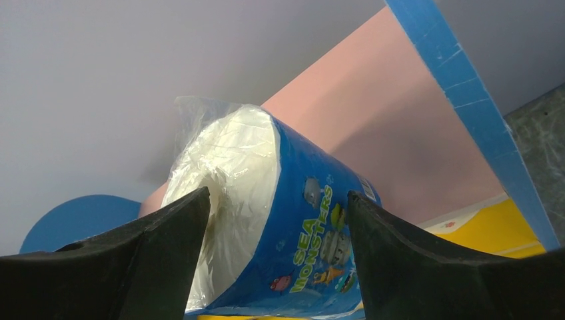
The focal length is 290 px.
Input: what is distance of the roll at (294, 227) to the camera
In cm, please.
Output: 13.0
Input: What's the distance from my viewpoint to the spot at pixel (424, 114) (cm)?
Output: 19.9
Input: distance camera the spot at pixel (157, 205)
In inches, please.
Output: 18.1
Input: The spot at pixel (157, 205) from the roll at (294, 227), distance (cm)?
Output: 39.5
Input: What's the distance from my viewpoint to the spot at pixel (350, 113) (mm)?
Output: 247
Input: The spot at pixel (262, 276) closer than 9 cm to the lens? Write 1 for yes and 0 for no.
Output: 0
